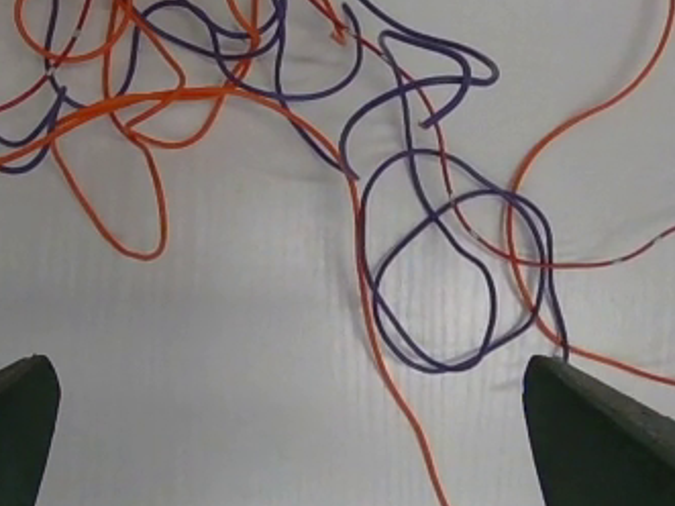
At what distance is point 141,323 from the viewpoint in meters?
0.26

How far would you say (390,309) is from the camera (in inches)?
10.64

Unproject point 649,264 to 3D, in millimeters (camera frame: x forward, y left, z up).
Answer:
(286, -108, -4)

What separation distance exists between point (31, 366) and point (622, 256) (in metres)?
0.22

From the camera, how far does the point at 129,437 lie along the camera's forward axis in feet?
0.84

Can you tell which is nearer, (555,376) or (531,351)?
(555,376)

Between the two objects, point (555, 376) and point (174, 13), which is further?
point (174, 13)

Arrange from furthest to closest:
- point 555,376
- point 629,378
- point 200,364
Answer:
point 629,378 → point 200,364 → point 555,376

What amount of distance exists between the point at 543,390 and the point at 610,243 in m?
0.16

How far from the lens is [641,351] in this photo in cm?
28.5

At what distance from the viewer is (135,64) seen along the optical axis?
257 mm

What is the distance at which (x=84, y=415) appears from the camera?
252 millimetres

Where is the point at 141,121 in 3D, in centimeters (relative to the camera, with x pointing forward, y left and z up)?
(25.7, 6.6, 4.3)

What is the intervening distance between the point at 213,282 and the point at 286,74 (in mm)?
74

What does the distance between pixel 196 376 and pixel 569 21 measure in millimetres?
178

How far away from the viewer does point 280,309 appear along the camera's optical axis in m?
0.26

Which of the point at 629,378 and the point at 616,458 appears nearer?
the point at 616,458

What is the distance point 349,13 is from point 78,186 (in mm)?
107

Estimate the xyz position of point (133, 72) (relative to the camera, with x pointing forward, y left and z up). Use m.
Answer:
(0.257, 0.069, 0.059)

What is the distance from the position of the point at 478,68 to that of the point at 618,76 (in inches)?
2.03

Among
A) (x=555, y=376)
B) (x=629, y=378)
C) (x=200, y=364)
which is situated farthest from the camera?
(x=629, y=378)

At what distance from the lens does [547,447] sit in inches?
5.44

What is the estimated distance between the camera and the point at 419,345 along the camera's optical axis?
0.27m
